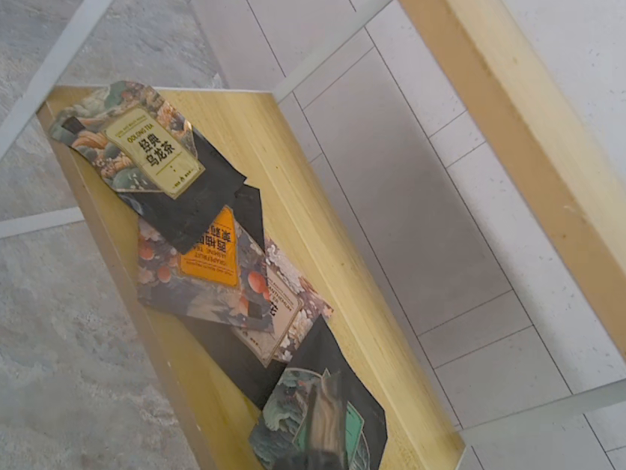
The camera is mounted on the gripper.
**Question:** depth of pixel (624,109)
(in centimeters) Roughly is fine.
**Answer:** 45

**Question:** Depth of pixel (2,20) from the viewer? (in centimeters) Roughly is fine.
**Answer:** 47

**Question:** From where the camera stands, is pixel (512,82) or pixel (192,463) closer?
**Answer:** pixel (512,82)

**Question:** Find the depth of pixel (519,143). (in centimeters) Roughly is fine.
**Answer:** 13

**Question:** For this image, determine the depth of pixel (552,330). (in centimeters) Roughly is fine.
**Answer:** 51

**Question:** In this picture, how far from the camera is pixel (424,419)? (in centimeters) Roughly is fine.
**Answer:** 35

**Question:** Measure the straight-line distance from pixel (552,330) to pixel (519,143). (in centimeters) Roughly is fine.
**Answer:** 43

